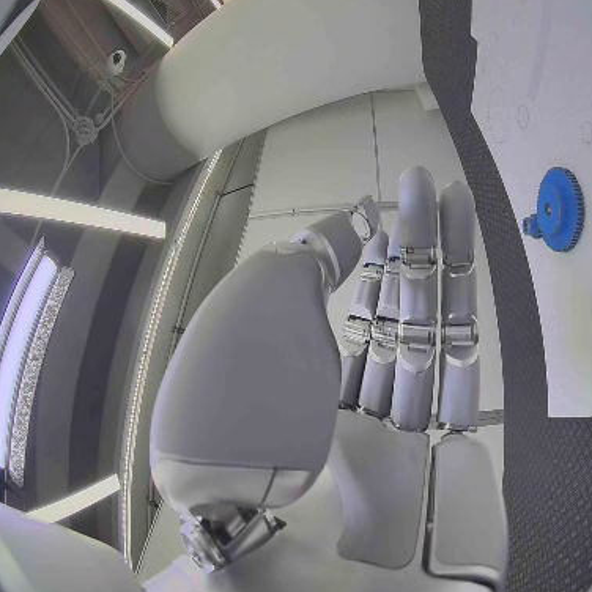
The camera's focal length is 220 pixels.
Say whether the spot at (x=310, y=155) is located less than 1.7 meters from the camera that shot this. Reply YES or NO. YES.
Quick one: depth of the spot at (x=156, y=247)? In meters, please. Approximately 1.46 meters.
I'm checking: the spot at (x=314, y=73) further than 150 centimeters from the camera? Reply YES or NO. NO.
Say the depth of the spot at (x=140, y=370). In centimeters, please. Looks like 128 centimeters.
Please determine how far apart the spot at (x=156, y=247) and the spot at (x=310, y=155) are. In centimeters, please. My estimate is 127 centimeters.
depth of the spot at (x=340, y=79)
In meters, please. I'd say 0.95 meters.
